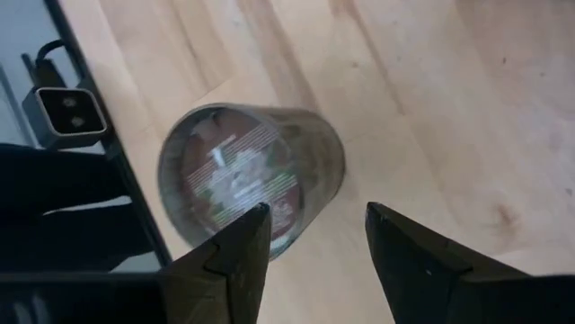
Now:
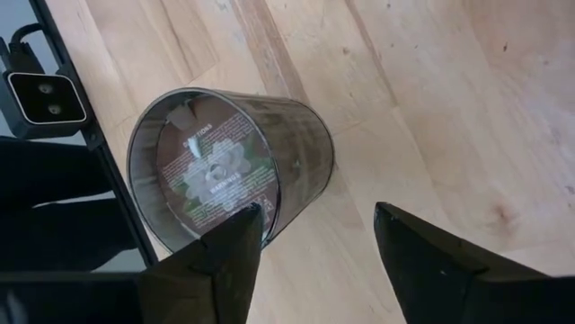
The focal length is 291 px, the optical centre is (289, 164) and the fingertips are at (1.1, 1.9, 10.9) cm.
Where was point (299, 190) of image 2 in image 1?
[317, 195]
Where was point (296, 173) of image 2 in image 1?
[314, 179]
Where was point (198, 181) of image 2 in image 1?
[221, 187]
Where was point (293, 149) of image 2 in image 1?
[311, 158]
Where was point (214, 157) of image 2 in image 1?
[237, 166]
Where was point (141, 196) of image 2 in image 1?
[169, 203]
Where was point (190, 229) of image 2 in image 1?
[213, 232]
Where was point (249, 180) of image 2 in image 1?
[270, 186]
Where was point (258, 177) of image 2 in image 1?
[279, 184]
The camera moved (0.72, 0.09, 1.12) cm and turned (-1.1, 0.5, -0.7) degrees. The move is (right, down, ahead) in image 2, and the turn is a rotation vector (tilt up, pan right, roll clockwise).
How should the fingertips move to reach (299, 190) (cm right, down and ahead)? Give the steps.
In image 1: (317, 195)
Lens distortion: small
Without the rotation = (317, 195) rotated by (1.1, -0.5, 0.7) degrees = (314, 190)
Shift in x = 314 − 299 = 15 px
Pixels from centre = 314 − 289 = 25 px
Depth = (focal length × move right − pixels from centre × move ahead) / shift = (291 × 0.72 − 25 × 1.12) / 15 = (209.52 − 28) / 15 = 181.52 / 15 = 12.1 cm
Right of the camera = (x − centre x) × depth / focal length = (299 − 289) × 12.1 / 291 = 0.4 cm
Down from the camera = (y − centre y) × depth / focal length = (190 − 164) × 12.1 / 291 = 1.1 cm
Offset = (right, down, depth) − fingertips = (0.4, 1.1, 12.1) − (1.1, 1.9, 10.9) = (-0.7, -0.8, 1.2) cm
If I closed now, would that point be between the fingertips? maybe
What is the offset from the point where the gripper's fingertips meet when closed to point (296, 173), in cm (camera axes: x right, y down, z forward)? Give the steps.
In image 1: (314, 179)
Lens distortion: small
Without the rotation = (314, 179) rotated by (1.1, -0.5, 0.7) degrees = (311, 174)
Shift in x = 311 − 296 = 15 px
Pixels from centre = 311 − 289 = 22 px
Depth = (focal length × move right − pixels from centre × move ahead) / shift = (291 × 0.72 − 22 × 1.12) / 15 = (209.52 − 24.64) / 15 = 184.88 / 15 = 12.3 cm
Right of the camera = (x − centre x) × depth / focal length = (296 − 289) × 12.3 / 291 = 0.3 cm
Down from the camera = (y − centre y) × depth / focal length = (173 − 164) × 12.3 / 291 = 0.4 cm
Offset = (right, down, depth) − fingertips = (0.3, 0.4, 12.3) − (1.1, 1.9, 10.9) = (-0.8, -1.5, 1.4) cm
If I closed now, would that point be between the fingertips? no
